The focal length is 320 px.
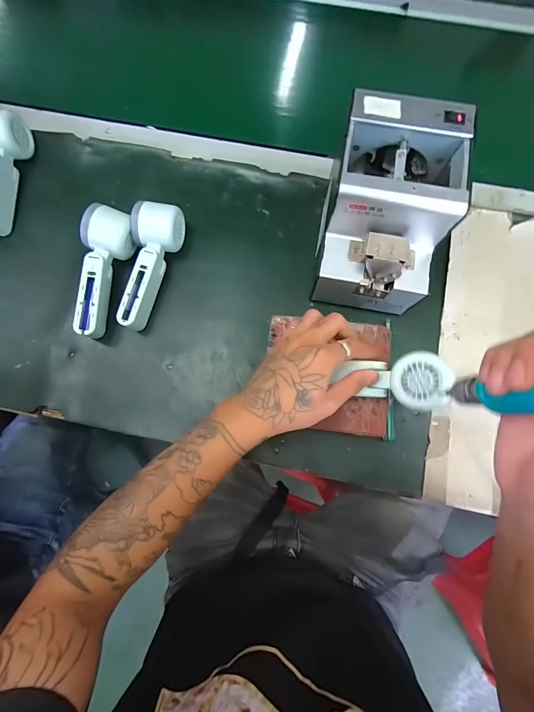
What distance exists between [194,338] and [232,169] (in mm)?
260

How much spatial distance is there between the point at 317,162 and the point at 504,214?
27.5cm

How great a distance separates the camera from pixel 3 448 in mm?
588

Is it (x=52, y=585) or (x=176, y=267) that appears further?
(x=176, y=267)

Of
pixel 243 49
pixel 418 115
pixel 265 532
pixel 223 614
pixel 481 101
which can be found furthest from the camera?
pixel 243 49

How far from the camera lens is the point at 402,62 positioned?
152.9 centimetres

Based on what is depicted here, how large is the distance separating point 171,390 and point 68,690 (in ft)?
0.89

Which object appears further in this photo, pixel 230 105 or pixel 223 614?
pixel 230 105

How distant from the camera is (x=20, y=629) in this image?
9.88 inches

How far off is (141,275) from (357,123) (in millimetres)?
295

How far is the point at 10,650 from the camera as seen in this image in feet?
0.78

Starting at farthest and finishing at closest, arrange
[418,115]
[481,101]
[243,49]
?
[243,49], [481,101], [418,115]

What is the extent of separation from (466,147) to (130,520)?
483 mm

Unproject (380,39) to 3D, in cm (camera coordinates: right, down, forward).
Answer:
(52.0, -145.4, 148.6)

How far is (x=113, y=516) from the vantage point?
0.974 ft

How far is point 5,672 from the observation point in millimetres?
224

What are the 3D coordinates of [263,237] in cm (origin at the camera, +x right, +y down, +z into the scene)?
(-0.5, -16.9, 46.0)

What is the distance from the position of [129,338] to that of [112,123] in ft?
1.13

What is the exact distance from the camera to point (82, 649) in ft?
0.82

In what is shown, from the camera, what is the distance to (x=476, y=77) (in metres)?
1.49

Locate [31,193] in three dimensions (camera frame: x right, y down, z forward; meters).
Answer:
(-0.350, -0.242, 0.483)

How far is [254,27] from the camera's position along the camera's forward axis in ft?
5.55

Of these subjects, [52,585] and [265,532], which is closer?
[52,585]
